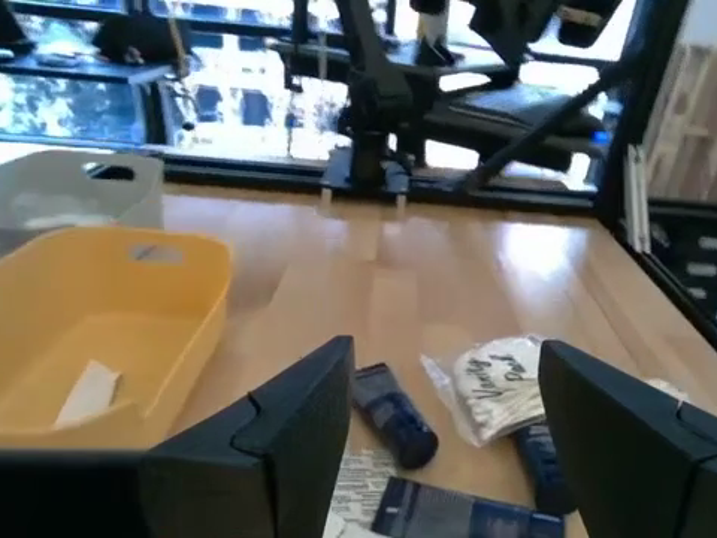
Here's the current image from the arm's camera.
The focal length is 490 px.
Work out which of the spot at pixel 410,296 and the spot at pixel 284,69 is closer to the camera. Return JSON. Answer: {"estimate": "spot at pixel 410,296"}
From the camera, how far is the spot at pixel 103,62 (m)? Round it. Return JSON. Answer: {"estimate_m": 1.96}
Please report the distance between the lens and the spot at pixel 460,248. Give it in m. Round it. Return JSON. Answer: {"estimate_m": 0.58}
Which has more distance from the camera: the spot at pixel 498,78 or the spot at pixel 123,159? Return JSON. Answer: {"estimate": "spot at pixel 498,78"}
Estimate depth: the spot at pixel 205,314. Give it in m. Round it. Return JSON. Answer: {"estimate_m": 0.42}
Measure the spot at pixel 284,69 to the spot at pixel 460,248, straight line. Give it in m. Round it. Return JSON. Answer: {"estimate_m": 0.79}
